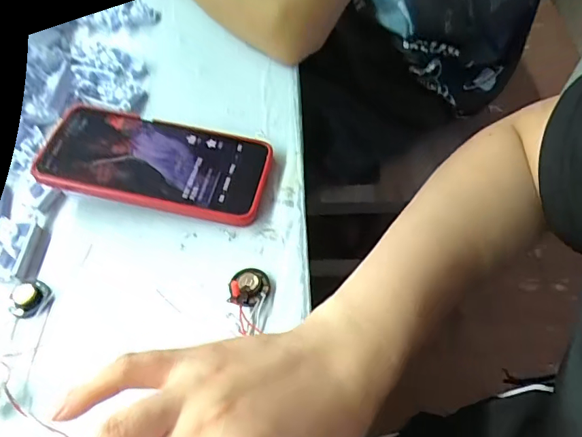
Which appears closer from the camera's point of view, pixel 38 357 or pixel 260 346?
pixel 260 346

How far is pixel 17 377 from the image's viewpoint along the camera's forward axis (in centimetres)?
28.4

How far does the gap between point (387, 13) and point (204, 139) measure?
1.354 feet

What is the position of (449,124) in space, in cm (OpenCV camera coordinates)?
(24.1, -14.2, 72.8)

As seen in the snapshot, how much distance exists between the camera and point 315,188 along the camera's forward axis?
2.359ft

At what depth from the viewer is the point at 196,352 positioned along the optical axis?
8.57 inches

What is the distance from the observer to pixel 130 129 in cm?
36.9

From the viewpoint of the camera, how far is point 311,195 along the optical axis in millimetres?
721

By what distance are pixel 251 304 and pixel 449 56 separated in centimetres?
48.5

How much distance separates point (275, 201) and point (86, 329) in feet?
0.500

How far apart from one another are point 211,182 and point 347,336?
0.167m

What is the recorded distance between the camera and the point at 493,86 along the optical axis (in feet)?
2.335

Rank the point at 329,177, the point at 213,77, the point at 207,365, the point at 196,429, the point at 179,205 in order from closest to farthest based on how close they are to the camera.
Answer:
the point at 196,429, the point at 207,365, the point at 179,205, the point at 213,77, the point at 329,177

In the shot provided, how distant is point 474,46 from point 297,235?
17.19 inches

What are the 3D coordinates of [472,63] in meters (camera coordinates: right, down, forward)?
(0.245, -0.209, 0.647)

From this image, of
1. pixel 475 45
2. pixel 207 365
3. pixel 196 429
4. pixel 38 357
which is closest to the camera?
pixel 196 429

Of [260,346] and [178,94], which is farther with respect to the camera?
[178,94]

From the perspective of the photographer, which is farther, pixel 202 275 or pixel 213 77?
pixel 213 77

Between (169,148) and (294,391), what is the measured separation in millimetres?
223

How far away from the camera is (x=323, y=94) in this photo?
709 millimetres

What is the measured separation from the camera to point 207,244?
0.334m

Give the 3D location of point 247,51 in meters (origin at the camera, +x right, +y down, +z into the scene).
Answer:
(-0.041, -0.155, 0.446)

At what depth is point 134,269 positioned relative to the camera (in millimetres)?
327
